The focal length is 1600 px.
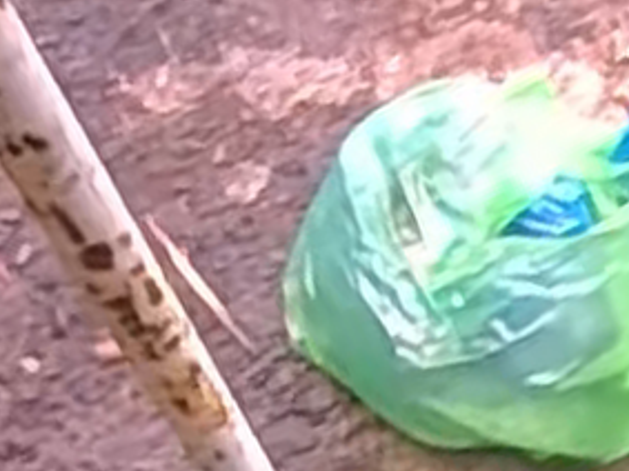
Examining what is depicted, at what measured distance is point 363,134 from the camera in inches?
56.76

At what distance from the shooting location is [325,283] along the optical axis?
144.2 centimetres

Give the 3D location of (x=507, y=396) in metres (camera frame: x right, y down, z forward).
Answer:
(0.158, 0.132, 1.300)

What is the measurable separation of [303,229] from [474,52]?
0.289m

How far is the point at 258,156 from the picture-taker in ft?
5.250

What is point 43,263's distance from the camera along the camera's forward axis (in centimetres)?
157.1

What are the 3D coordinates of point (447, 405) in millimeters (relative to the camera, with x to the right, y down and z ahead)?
(112, 143, 1341)

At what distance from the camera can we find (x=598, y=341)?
123.1cm

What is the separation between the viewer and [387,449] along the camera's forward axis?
1.425m

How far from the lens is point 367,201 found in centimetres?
136.8

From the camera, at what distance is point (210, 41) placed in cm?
167.2

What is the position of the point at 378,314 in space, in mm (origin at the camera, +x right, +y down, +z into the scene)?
(53, 64, 1300)

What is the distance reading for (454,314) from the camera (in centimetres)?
128.0
